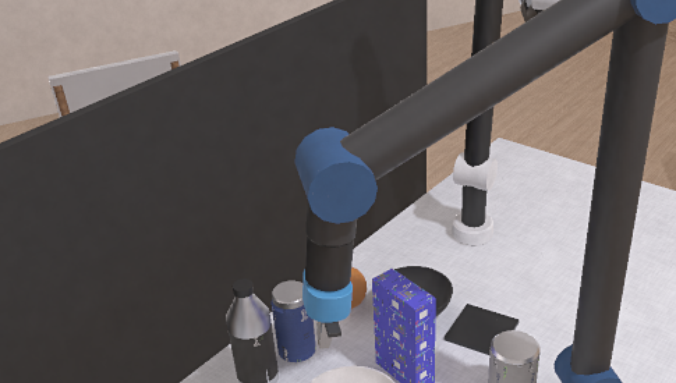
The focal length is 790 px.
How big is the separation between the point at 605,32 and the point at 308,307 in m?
0.422

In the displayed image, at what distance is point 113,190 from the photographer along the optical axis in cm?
135.8

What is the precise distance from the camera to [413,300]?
1.146 m

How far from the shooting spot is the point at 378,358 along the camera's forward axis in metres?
1.276

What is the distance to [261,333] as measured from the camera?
1.196 meters

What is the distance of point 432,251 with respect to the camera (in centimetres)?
154.7

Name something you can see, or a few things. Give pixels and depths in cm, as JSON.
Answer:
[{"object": "jar", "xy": [292, 323], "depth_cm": 125.3}]

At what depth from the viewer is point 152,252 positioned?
1466mm

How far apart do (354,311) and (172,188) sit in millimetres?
398

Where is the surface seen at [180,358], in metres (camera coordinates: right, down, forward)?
(-0.318, 0.340, 1.608)

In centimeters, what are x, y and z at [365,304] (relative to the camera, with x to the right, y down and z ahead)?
(5.0, 20.5, 142.1)

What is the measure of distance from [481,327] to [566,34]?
2.277 ft

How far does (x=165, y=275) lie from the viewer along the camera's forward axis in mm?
1507

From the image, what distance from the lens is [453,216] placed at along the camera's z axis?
64.88 inches
